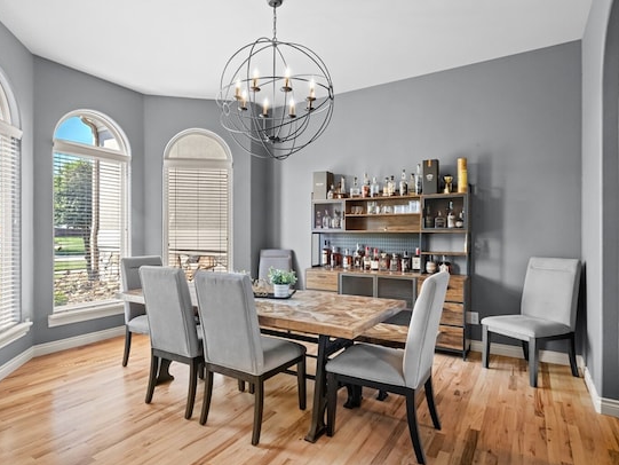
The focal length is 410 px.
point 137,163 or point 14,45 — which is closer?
point 14,45

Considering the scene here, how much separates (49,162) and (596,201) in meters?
4.88

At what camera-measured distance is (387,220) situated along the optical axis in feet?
15.7

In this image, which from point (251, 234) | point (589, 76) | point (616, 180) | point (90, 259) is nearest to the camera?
point (616, 180)

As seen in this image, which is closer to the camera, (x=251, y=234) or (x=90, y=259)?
(x=90, y=259)

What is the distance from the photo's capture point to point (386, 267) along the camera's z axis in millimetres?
4619

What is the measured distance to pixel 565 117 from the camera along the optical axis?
387 cm

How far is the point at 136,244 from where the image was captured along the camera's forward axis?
491 cm

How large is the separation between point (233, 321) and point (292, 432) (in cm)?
81

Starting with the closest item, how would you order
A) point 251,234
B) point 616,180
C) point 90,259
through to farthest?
point 616,180 → point 90,259 → point 251,234

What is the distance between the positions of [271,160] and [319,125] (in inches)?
33.9

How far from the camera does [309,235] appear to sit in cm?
535

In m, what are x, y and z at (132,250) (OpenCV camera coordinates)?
(-2.15, 0.22, 4.85)

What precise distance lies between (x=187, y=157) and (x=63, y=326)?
8.07 feet

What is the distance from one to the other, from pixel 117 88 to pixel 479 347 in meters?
4.94

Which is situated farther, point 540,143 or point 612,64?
point 540,143

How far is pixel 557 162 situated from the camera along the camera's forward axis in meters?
3.91

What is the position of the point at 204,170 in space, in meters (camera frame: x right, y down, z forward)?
(-1.38, -0.82, 5.31)

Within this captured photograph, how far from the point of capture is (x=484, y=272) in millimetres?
4233

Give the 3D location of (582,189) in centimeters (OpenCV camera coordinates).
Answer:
(241, -38, 376)

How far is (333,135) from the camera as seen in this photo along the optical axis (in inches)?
203

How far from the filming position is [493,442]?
2459 mm

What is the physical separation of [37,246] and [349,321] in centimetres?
334
